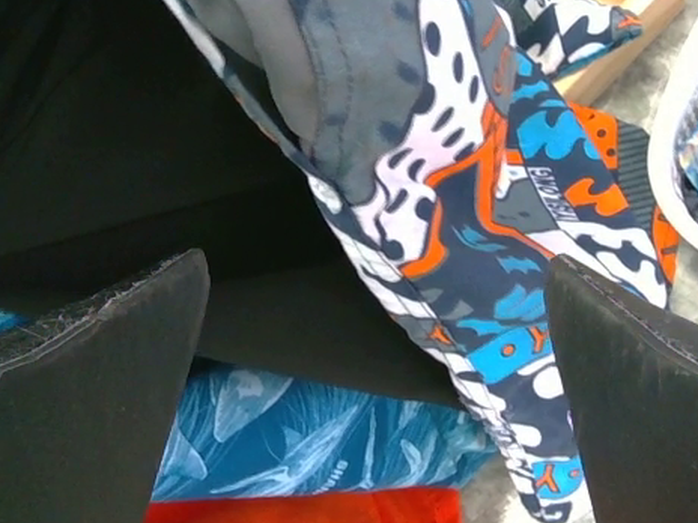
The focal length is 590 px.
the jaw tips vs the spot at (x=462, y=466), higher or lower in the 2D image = higher
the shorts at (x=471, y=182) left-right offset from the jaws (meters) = right: 0.038
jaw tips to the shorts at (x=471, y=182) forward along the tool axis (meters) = 0.083
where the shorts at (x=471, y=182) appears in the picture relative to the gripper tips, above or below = above
